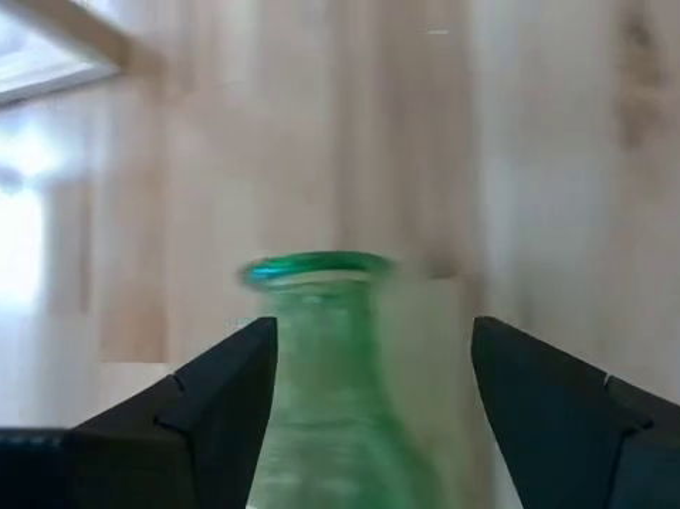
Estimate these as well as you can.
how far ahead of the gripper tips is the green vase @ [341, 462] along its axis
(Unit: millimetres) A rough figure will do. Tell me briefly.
27 mm forward.
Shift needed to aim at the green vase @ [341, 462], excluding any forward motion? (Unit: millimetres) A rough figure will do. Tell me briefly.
The move is 10 mm to the left and 63 mm down.
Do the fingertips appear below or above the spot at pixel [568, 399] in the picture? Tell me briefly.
The fingertips appear above the spot at pixel [568, 399] in the picture.
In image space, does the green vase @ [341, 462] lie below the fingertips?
Yes.
